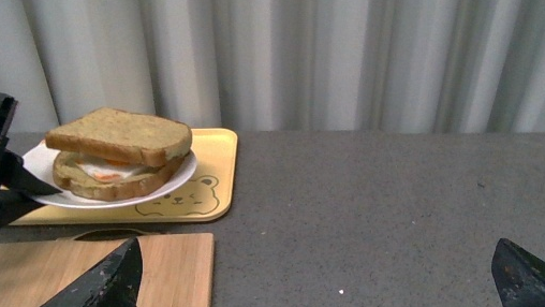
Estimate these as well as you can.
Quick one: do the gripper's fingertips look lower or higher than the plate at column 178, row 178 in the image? The gripper's fingertips are lower in the image.
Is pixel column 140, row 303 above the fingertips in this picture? Nope.
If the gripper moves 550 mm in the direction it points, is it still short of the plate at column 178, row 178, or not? Nope.
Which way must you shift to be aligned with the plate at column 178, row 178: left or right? Left, no doubt.
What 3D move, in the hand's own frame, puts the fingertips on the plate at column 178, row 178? It's 117 mm left, 199 mm down and 331 mm forward in the gripper's frame.
